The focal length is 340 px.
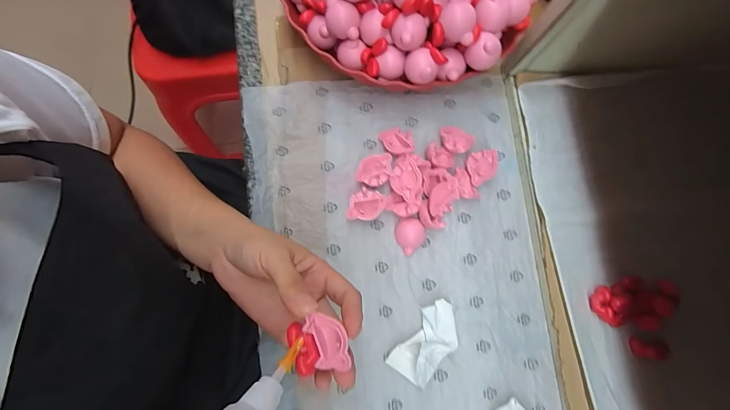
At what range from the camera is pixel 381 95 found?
0.338 meters

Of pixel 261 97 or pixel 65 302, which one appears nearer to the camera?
pixel 65 302

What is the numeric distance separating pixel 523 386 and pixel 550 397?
2.6 centimetres

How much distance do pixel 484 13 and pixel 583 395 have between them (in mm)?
325

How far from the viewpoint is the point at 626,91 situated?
334mm

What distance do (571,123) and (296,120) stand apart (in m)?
0.264

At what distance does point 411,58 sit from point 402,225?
14.3cm

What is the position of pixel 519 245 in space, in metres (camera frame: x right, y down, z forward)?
(0.144, 0.038, 0.321)

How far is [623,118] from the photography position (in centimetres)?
33.4

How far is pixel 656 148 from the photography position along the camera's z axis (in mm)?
331

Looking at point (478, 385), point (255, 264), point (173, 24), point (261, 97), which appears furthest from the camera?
point (173, 24)

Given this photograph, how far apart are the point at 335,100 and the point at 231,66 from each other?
1.241ft

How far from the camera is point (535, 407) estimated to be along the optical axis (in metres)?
0.298

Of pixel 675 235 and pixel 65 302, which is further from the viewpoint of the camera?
pixel 675 235

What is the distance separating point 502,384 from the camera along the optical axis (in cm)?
29.8

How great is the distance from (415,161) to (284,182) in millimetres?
121

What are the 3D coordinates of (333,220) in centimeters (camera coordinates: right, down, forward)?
(-2.9, 1.4, 31.1)

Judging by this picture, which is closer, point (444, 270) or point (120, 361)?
point (120, 361)

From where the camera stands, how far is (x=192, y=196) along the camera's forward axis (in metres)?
0.291

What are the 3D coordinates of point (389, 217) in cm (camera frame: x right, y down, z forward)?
(2.3, 1.2, 31.7)

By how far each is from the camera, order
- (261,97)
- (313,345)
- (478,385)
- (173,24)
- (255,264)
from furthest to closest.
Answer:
(173,24), (261,97), (478,385), (255,264), (313,345)

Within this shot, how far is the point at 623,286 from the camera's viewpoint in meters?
0.298

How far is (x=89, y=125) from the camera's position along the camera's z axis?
27.9 cm
